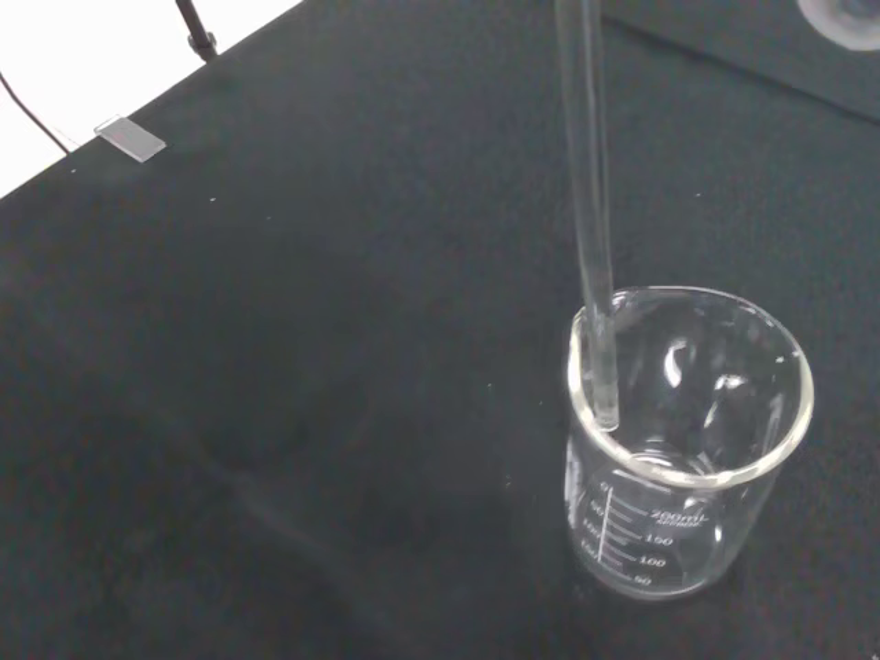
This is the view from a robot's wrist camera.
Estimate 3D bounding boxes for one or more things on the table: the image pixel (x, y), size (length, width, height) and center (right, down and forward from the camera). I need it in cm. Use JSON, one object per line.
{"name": "clear glass beaker", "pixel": [715, 393], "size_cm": [6.7, 6.5, 9.8], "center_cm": [7.5, 4.4, 28.1]}

